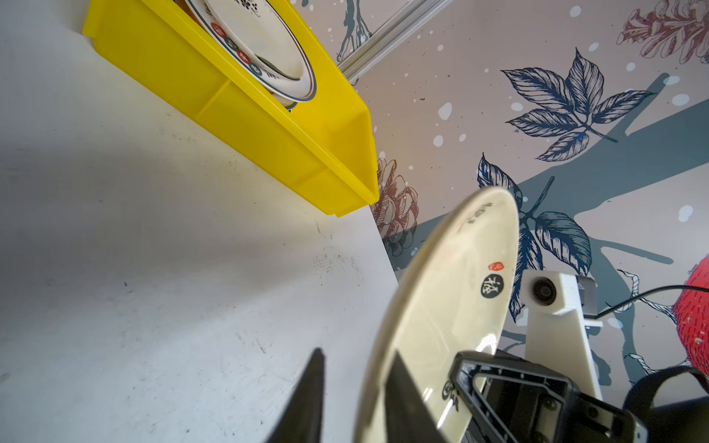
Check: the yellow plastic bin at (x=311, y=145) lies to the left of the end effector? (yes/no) yes
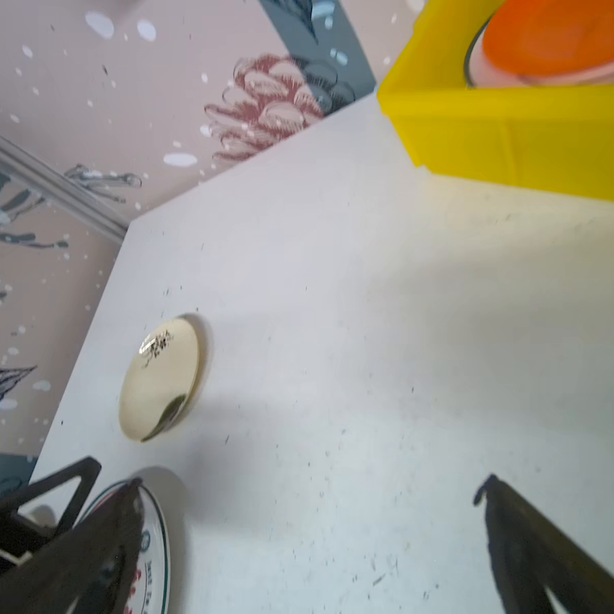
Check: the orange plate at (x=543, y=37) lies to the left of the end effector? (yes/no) no
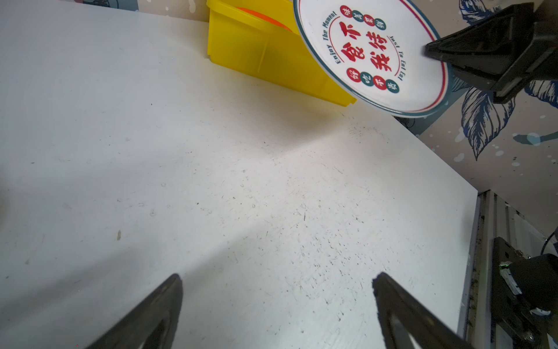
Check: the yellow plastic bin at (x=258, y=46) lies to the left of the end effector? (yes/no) yes
